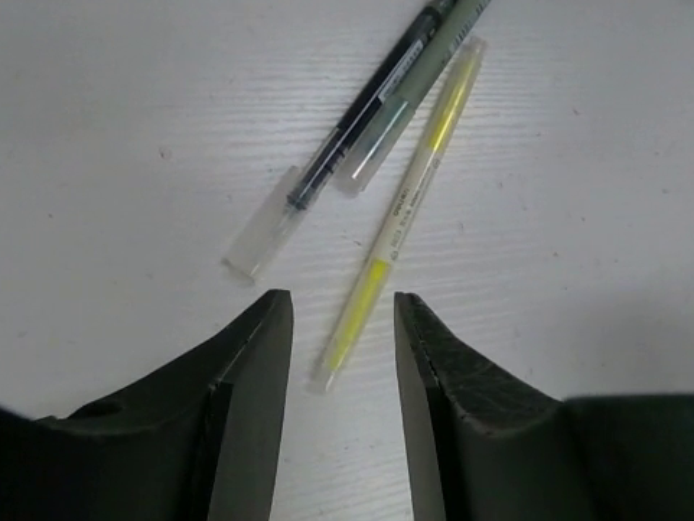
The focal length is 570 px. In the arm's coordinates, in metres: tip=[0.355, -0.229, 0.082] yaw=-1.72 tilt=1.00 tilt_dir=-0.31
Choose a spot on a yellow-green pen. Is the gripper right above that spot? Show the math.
Yellow-green pen: pixel (463, 74)
Where the gripper would land: (304, 299)
Offset right in the picture ≈ 0.064 m
Offset up in the picture ≈ 0.092 m
Picture right, in the arm's axes = (cos(yaw), sin(yaw)) = (cos(-1.72), sin(-1.72)) = (-0.149, -0.989)
Picture up, in the arm's axes = (-sin(yaw), cos(yaw)) = (0.989, -0.149)
Move = offset right × picture right + offset up × picture up = 0.064 × (-0.149, -0.989) + 0.092 × (0.989, -0.149) = (0.081, -0.077) m
Target = tip + move = (0.355, -0.229) + (0.081, -0.077) = (0.436, -0.306) m
Length of the move = √(0.081² + (-0.077)²) = 0.112 m
Lined up (within 0.02 m)? 0.112 ≥ 0.02, so no
